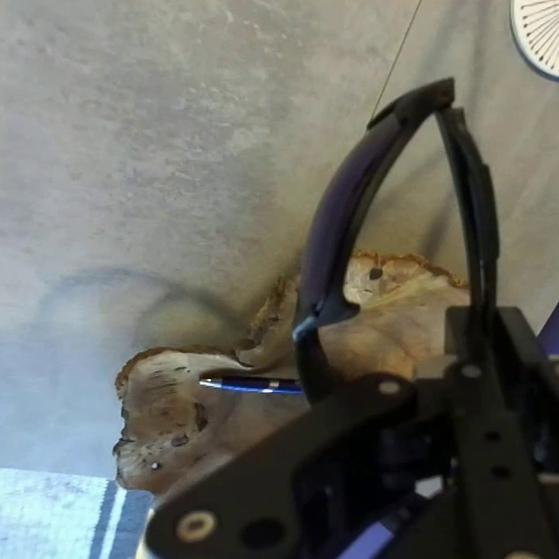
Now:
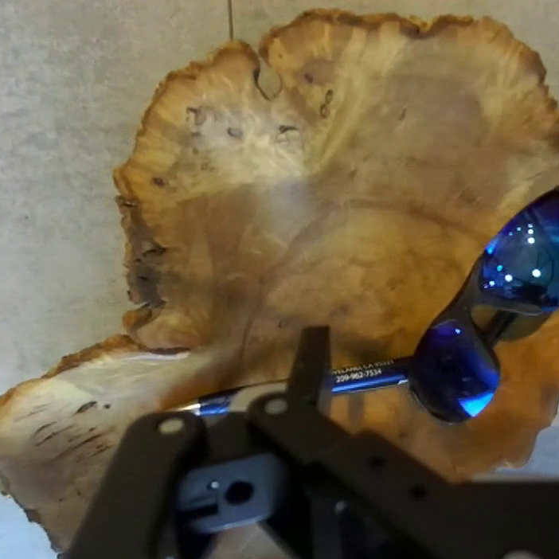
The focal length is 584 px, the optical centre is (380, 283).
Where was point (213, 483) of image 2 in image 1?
on the gripper
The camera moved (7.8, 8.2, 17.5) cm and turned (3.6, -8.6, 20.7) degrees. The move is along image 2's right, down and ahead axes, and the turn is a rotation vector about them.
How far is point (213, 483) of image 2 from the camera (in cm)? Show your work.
In image 1: it moves with the camera, so can't triangulate
Depth ≈ 11.0 cm
